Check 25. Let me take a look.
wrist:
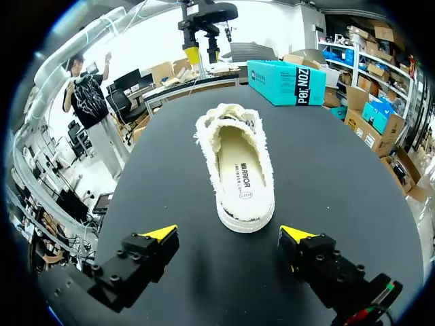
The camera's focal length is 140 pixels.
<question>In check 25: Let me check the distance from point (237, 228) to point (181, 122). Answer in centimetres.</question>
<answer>37.9 cm</answer>
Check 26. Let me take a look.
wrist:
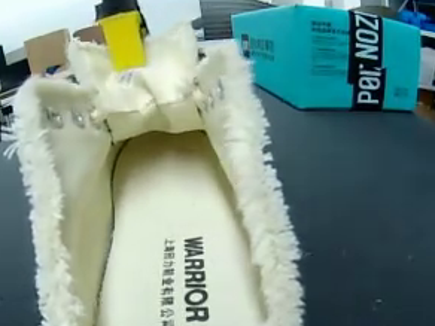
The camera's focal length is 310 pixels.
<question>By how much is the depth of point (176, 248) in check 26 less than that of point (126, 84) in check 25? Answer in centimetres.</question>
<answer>180.0 cm</answer>
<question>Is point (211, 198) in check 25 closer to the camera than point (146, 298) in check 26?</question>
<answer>no</answer>
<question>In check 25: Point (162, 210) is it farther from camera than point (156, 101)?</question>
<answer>no</answer>
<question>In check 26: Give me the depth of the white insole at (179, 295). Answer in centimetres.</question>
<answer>10.7 cm</answer>
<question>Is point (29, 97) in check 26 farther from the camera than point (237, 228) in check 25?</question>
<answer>no</answer>
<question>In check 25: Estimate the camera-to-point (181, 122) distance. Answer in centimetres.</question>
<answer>42.3 cm</answer>
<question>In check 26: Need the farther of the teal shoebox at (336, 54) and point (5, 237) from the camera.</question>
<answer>the teal shoebox at (336, 54)</answer>
